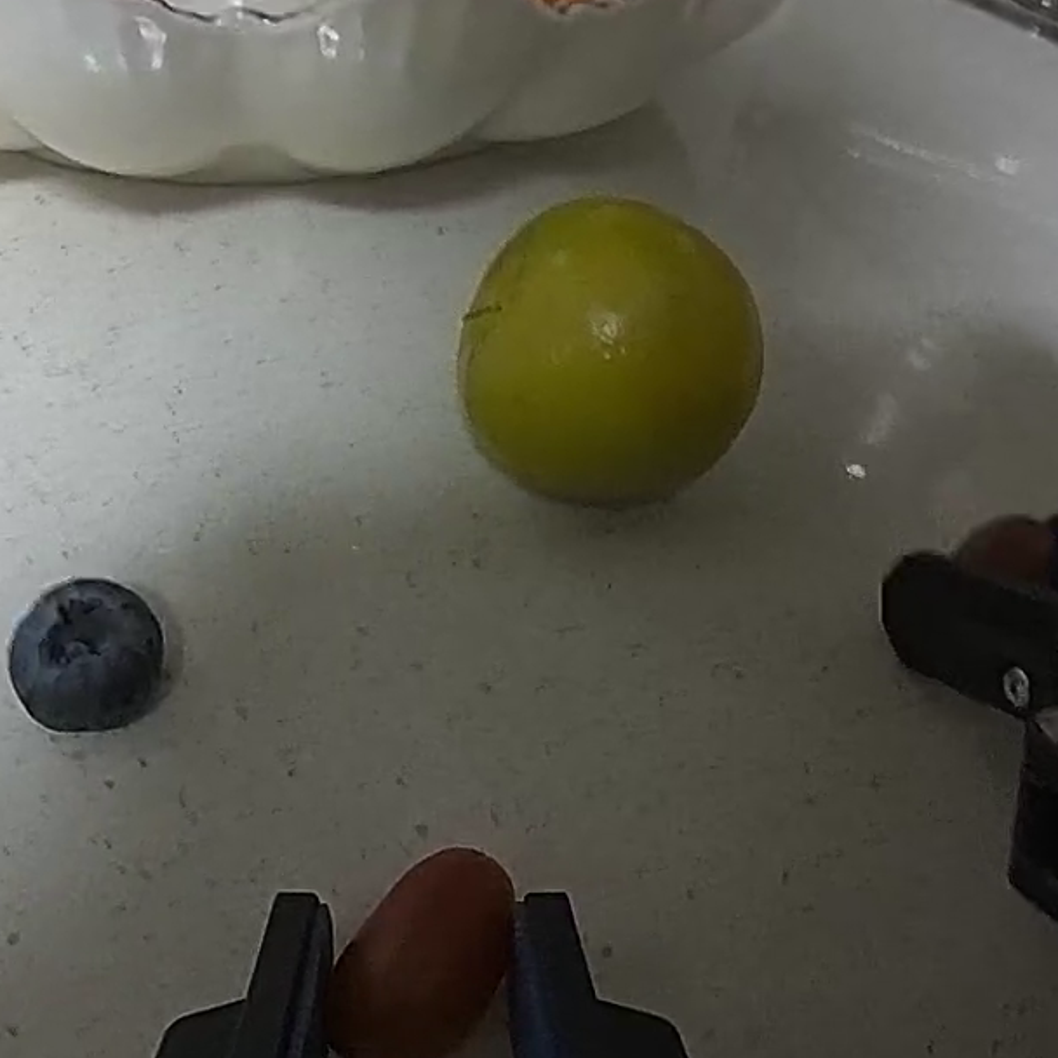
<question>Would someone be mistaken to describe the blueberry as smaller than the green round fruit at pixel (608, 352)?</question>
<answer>no</answer>
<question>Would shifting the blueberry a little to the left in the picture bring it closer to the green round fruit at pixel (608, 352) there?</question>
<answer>no</answer>
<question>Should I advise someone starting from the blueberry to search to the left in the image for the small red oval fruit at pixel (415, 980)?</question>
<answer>no</answer>
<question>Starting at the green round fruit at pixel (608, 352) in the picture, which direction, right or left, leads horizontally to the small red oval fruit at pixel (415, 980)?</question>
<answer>left</answer>
